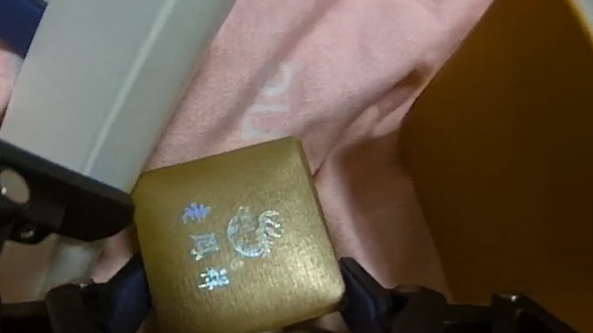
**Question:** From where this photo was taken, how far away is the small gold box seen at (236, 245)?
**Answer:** around 0.118 m

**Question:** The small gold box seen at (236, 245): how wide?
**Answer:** around 0.049 m

